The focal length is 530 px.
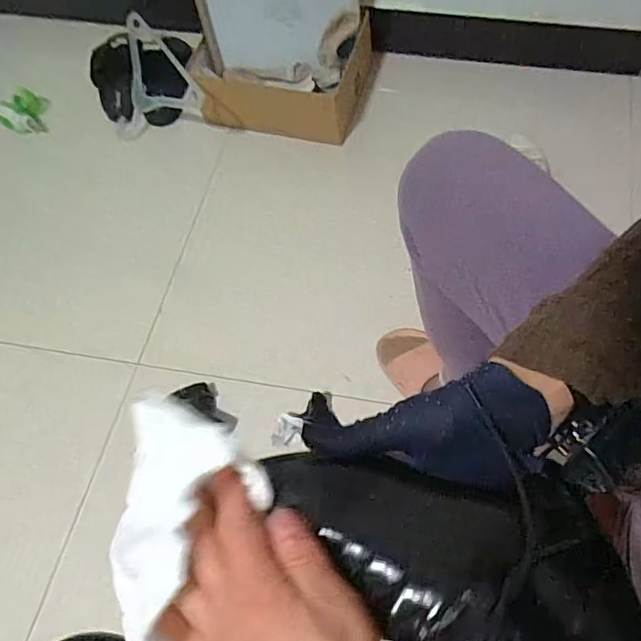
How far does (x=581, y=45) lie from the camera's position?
1.103m

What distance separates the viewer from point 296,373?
0.937 metres

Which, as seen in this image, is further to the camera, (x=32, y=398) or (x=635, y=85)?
(x=635, y=85)

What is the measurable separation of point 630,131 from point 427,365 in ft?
2.511

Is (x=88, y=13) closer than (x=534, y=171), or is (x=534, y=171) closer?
(x=534, y=171)

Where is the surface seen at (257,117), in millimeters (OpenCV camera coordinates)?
(-113, -407, 1138)

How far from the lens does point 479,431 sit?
11.82 inches

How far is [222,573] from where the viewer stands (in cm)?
25.9

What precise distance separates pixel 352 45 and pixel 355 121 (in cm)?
18.3

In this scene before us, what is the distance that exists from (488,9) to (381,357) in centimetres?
79.5

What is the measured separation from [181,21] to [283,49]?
297 millimetres

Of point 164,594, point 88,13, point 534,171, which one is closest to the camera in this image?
point 164,594

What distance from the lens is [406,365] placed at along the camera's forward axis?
0.844 meters

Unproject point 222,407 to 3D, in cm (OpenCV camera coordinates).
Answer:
(-14.9, 14.8, 89.2)

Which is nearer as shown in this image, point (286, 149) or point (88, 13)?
point (286, 149)

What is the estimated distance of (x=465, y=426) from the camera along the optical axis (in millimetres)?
302

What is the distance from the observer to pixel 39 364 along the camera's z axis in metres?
0.998

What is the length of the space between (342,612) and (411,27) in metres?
1.232

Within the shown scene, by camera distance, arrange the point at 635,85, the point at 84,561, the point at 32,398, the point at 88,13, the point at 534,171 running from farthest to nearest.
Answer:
the point at 88,13 > the point at 635,85 > the point at 32,398 > the point at 84,561 > the point at 534,171

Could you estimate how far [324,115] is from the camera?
3.595 feet

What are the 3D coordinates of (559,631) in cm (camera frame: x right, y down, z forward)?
(11.3, 14.7, 22.4)

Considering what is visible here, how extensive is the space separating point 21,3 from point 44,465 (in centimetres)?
104.3

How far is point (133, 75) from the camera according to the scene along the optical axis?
1.213 m
